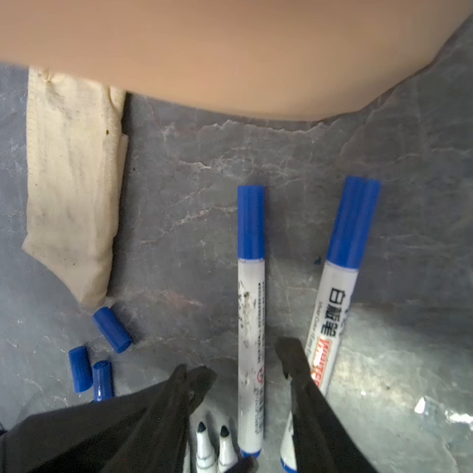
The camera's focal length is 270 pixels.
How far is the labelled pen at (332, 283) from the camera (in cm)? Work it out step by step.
Physical size: about 1.3 cm
Edge pixels: (320, 280), (353, 288)
Size in the image = sqrt((353 - 320)^2 + (288 - 280)^2) = 34 px
Depth = focal length * physical size / size in the image = 270 * 1.3 / 34 = 10.3 cm
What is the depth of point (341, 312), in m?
0.11
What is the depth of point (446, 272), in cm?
10.1
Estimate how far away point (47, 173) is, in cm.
23.3
